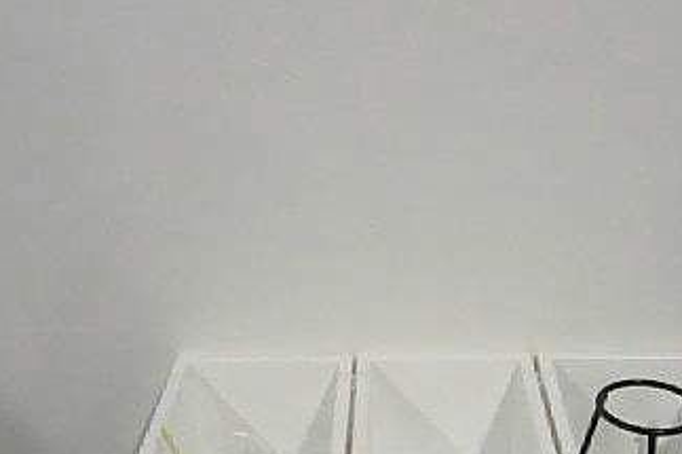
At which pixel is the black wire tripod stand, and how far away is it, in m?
(600, 412), 0.917 m
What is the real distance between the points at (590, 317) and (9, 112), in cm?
50.7
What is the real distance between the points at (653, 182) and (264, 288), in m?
0.34
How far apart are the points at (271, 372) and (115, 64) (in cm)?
28.3
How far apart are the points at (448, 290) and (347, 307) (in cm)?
8.9
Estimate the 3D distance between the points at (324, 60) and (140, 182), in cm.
17.9
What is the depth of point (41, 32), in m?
0.80
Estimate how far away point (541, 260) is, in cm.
88.2
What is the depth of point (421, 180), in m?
0.85
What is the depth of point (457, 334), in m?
0.91
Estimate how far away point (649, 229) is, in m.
0.87
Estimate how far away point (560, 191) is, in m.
0.85
